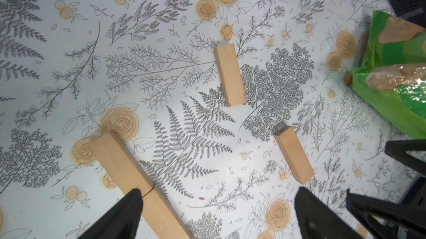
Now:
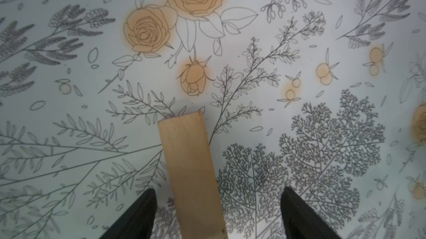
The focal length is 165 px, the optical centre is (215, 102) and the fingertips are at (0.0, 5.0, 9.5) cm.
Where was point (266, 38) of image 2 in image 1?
[258, 16]
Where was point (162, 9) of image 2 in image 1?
[212, 0]
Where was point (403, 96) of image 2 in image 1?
[322, 48]
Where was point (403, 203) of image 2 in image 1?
[324, 99]
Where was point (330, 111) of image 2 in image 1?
[288, 52]
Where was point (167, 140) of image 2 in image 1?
[220, 54]
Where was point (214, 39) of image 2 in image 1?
[235, 15]
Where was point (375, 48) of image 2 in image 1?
[308, 24]
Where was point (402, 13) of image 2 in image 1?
[320, 9]
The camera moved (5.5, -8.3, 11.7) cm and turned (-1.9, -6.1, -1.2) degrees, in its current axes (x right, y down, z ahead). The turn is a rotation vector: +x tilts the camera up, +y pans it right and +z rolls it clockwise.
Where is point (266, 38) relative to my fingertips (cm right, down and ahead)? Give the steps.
Same point in image 1: (258, 16)
Lens distortion: small, but non-square pixels can throw off triangulation
Depth ≈ 11.3 cm
Right of the camera ≈ 3.5 cm
Down from the camera ≈ -4.1 cm
Offset = (right, down, depth) - fingertips = (3.5, -4.1, 11.3) - (0.0, 5.0, 9.5) = (3.5, -9.1, 1.8) cm
If I closed now, would that point be between the fingertips? no
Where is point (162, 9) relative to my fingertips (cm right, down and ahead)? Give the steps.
Same point in image 1: (212, 0)
Lens distortion: small
Without the rotation = (212, 0) rotated by (1.9, 6.1, 1.2) degrees = (232, -8)
Shift in x = 232 - 162 = 70 px
Pixels from centre = 232 - 215 = 17 px
Depth = (focal length × move right - pixels from centre × move ahead) / shift = (165 × 5.5 - 17 × 11.7) / 70 = (907.5 - 198.9) / 70 = 708.6 / 70 = 10.1 cm
Right of the camera ≈ -3.3 cm
Down from the camera ≈ -5.3 cm
Offset = (right, down, depth) - fingertips = (-3.3, -5.3, 10.1) - (0.0, 5.0, 9.5) = (-3.3, -10.3, 0.6) cm
If I closed now, would that point be between the fingertips? no
